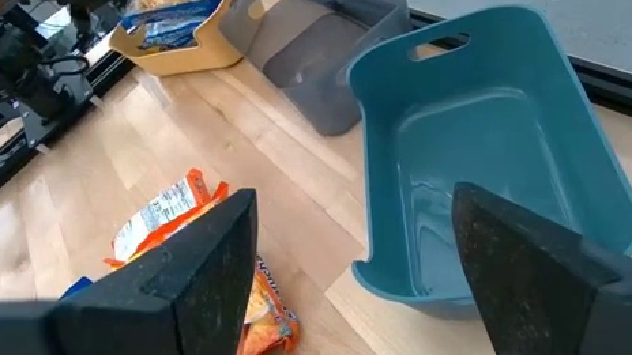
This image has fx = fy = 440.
Q1. Which side would I find the orange-yellow Maruchan packet located at 271,328 on relative to my fingers, left or right? Answer in a sentence.
A1. The orange-yellow Maruchan packet located at 271,328 lies to the gripper's left.

Q2. For the tool to point directly at the orange-yellow Maruchan packet located at 271,328, does it move up or down in the camera picture? Answer in a sentence.
A2. In image space, the end effector points at the orange-yellow Maruchan packet located at 271,328 after moving down.

Q3. Forward gap along the tool axis between gripper tips and the orange-yellow Maruchan packet located at 271,328 (centimetres)? Answer in a sentence.
A3. Counting only the direction the gripper points, the orange-yellow Maruchan packet located at 271,328 is ahead of the jaw tips by 14.7 centimetres.

